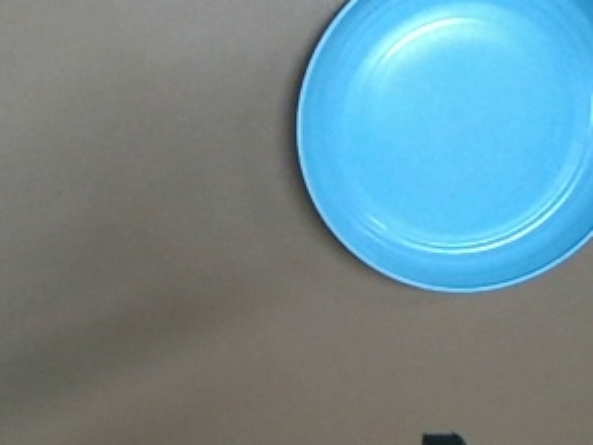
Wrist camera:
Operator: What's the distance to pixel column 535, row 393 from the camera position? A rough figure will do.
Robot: About 52 centimeters
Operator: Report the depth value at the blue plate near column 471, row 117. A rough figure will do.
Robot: About 46 centimeters
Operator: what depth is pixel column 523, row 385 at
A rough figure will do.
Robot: About 51 centimeters
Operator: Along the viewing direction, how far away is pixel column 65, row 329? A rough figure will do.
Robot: About 48 centimeters
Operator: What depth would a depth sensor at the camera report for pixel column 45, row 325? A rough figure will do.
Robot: About 48 centimeters
